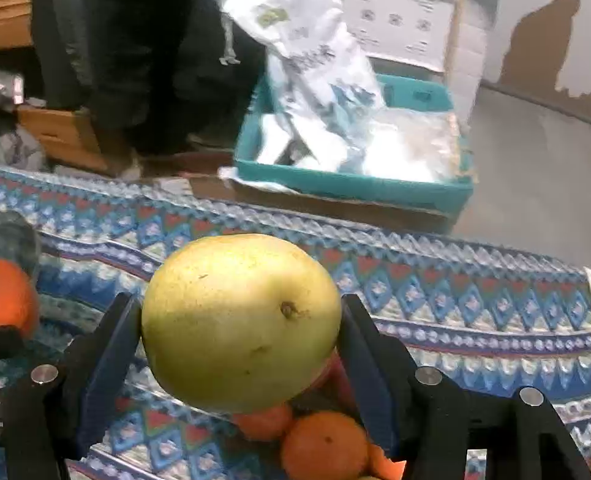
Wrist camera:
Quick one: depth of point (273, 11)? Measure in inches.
17.6
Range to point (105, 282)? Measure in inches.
13.7
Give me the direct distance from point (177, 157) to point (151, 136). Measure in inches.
3.5
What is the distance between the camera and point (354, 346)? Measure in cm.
9.6
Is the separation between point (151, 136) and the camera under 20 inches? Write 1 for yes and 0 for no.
0
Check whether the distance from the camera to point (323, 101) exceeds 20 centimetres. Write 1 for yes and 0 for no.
1
